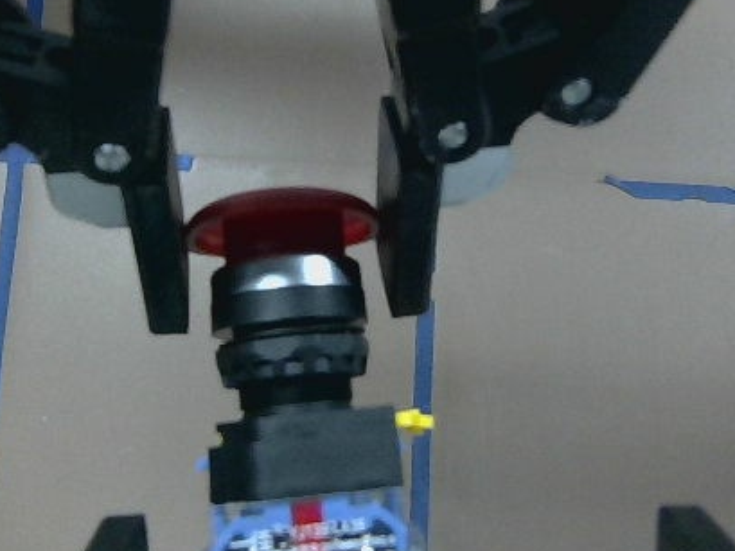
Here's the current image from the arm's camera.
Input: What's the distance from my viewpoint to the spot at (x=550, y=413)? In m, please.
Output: 0.468 m
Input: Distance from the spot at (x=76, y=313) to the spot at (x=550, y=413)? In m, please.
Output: 0.269 m
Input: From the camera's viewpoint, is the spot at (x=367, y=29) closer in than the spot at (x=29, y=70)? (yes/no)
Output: No
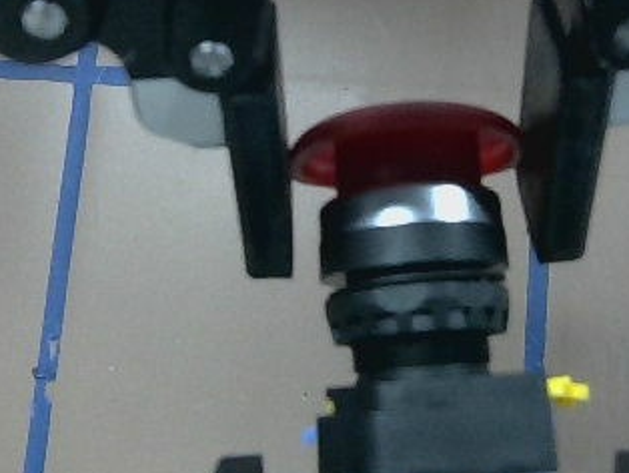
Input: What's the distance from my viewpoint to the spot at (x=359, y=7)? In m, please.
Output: 0.478 m
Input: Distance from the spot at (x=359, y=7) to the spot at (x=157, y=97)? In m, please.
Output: 0.375 m
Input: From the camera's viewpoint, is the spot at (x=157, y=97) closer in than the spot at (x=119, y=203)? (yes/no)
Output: Yes
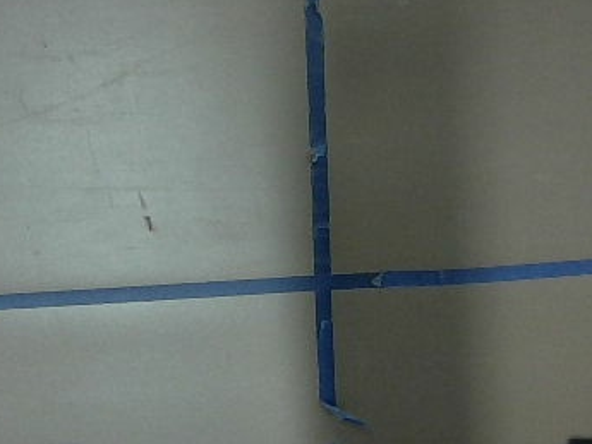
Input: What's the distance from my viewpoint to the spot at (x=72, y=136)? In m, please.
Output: 0.451 m
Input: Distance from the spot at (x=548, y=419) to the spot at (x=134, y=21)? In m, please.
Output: 0.358 m
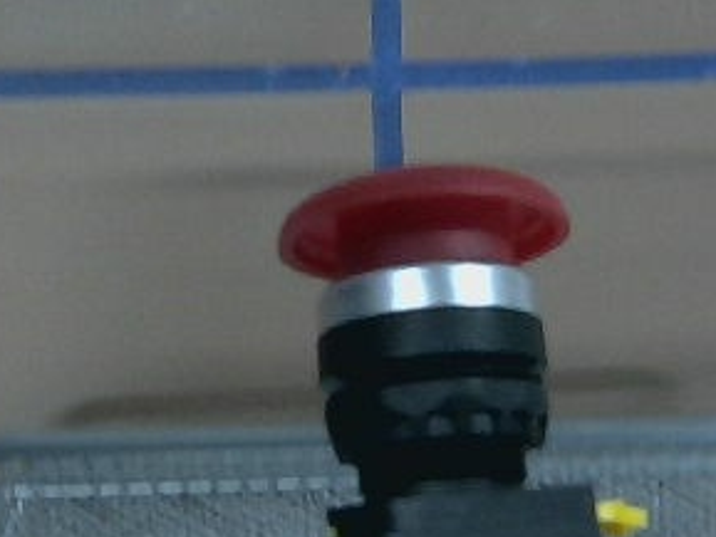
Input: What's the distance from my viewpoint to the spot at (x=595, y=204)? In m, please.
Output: 0.393 m
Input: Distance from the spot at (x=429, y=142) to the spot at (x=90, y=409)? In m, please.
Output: 0.146 m
